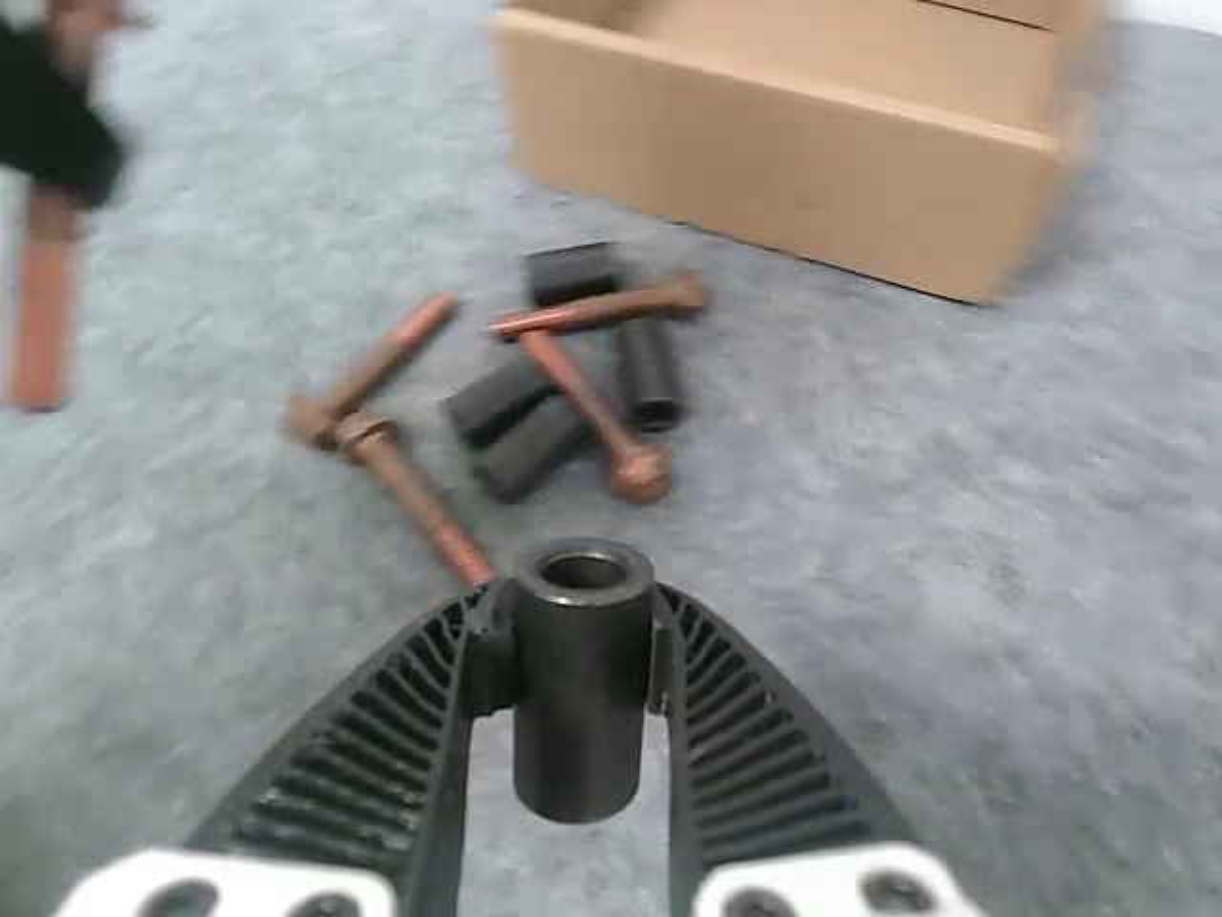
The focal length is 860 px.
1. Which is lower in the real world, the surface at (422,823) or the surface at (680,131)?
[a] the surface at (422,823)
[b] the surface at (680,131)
b
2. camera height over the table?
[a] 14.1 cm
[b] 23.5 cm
b
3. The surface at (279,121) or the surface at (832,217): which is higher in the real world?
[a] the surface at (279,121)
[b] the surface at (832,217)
b
